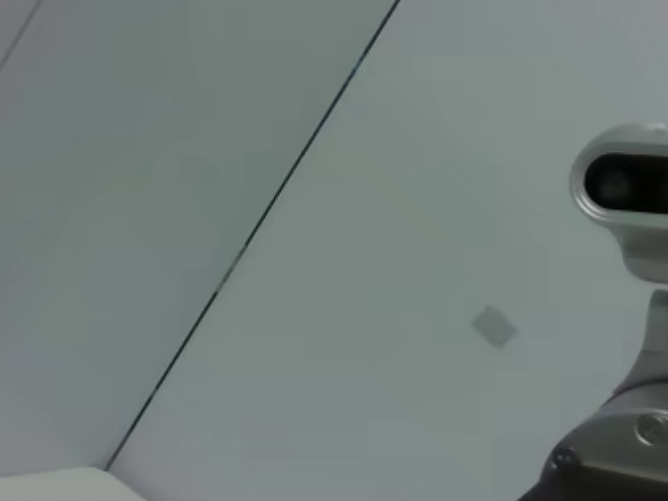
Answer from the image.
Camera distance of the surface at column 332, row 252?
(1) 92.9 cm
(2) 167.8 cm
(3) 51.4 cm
1
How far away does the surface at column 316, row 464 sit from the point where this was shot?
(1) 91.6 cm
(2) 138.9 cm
1
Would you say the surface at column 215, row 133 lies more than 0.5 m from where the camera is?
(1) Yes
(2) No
1
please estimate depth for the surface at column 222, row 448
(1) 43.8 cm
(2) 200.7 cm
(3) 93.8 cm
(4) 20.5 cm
3
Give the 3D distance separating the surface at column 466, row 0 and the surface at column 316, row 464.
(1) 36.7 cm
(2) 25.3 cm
1
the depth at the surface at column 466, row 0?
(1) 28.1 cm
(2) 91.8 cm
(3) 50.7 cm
2
